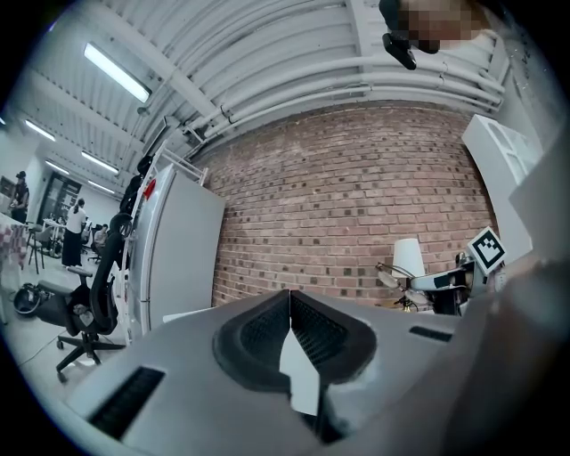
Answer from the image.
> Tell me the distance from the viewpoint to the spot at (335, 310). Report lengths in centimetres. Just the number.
7.0
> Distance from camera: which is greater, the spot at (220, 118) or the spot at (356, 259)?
spot at (220, 118)
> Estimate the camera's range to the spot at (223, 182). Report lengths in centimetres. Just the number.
132.8
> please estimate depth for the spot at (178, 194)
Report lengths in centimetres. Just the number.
71.6
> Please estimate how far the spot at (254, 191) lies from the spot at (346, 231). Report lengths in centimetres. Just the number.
79.5
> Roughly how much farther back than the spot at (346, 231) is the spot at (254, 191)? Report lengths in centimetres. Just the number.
35.8
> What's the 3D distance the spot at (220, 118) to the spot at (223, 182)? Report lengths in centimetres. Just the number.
85.1
